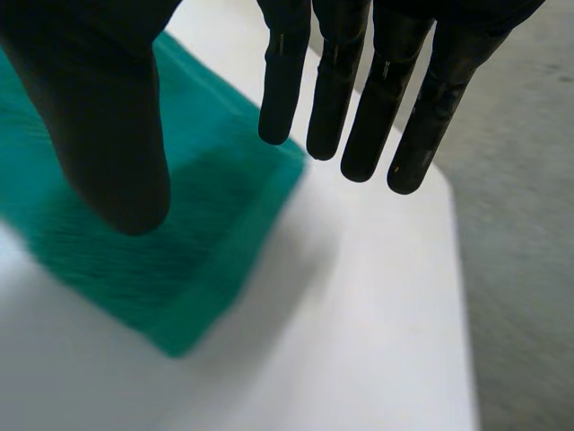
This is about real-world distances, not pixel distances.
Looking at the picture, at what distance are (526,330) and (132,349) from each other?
0.797 metres

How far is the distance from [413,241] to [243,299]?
0.235 m

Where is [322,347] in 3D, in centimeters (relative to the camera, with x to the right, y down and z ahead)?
(2.1, 7.3, 19.3)

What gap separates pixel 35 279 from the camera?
0.401ft

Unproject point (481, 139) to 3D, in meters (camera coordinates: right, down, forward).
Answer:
(0.325, -0.120, 0.579)

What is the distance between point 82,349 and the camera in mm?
120

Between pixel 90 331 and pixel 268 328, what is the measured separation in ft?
0.268

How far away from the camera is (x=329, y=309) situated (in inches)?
8.38

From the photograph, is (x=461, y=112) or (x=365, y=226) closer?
(x=365, y=226)

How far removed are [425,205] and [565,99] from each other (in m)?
0.293

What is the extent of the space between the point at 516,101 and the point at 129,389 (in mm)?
631

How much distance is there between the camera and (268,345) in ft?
0.559

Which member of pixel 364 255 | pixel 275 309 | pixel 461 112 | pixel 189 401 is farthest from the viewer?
pixel 461 112

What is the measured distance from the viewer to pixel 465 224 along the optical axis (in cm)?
64.7

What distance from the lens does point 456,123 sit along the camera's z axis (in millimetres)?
580

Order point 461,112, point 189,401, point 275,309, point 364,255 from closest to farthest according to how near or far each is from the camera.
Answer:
point 189,401, point 275,309, point 364,255, point 461,112

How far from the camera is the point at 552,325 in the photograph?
669 mm

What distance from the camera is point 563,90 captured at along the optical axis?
0.514 meters

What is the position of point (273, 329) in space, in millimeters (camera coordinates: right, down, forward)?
(-5, 59, 177)

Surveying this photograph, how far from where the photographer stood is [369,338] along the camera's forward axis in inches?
8.76

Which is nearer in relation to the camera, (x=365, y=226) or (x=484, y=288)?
(x=365, y=226)

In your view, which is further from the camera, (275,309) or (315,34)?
(315,34)

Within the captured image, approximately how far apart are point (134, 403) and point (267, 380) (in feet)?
0.197
